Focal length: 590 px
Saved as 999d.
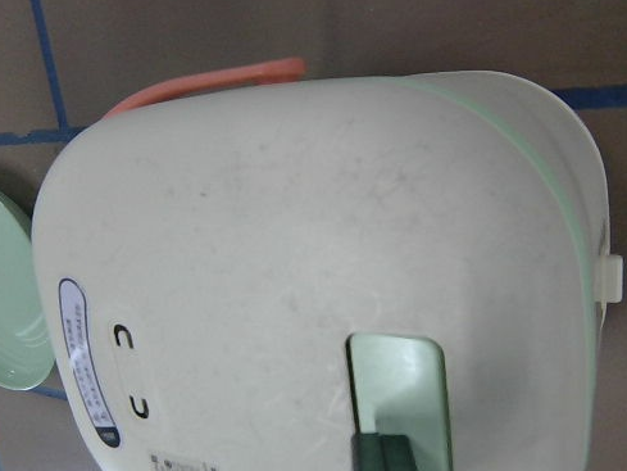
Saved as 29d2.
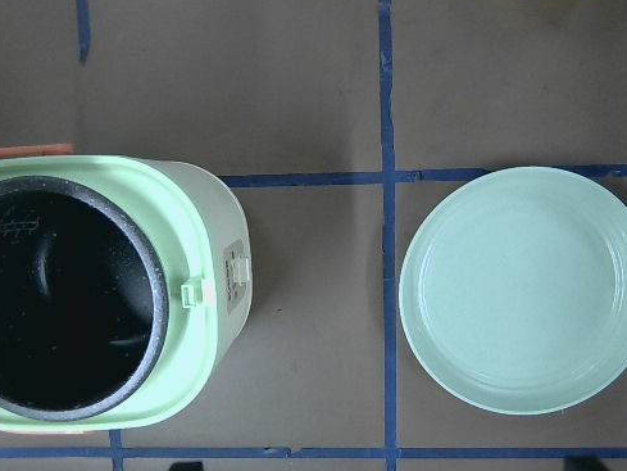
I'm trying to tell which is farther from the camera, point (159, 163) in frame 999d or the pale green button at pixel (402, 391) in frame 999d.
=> Point (159, 163) in frame 999d is further away.
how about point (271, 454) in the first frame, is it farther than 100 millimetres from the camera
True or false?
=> true
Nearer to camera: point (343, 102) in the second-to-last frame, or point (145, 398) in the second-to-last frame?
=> I'd say point (343, 102) in the second-to-last frame.
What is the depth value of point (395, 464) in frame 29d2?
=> 512 millimetres.
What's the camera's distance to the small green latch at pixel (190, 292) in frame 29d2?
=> Depth: 329 millimetres.
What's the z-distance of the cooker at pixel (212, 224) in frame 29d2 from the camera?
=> Close to 366 millimetres.
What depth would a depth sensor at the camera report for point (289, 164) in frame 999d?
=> Looks like 148 millimetres.
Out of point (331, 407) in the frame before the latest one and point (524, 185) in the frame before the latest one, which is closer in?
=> The closer one is point (524, 185) in the frame before the latest one.
